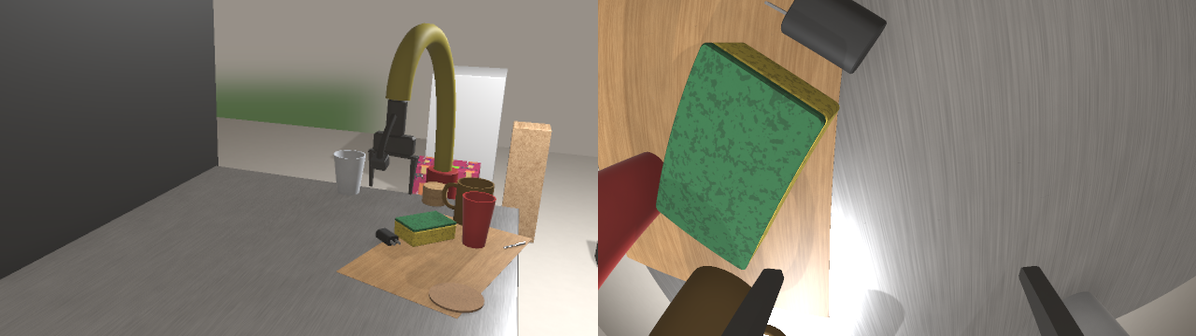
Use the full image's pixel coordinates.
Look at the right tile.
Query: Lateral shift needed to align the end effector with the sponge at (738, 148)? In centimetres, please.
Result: 7.6 to the left
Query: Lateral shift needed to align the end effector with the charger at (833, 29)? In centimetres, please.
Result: 3.1 to the left
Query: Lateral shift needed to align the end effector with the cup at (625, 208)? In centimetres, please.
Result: 16.5 to the left
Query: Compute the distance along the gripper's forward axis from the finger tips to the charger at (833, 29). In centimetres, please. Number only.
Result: 6.2
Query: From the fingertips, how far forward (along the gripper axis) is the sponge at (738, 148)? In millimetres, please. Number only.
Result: 43
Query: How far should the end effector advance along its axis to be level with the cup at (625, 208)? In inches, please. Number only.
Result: 1.0
